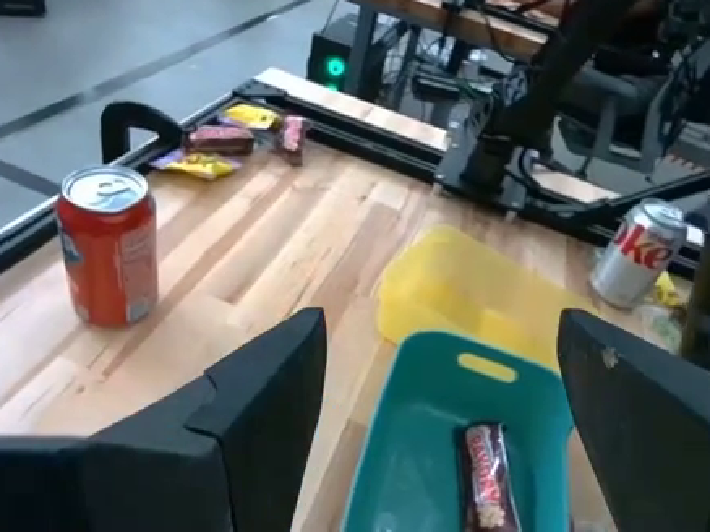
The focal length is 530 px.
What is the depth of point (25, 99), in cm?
223.6
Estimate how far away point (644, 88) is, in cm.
199.8
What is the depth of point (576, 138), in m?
2.21
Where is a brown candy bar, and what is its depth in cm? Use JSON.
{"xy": [488, 501], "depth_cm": 36.6}
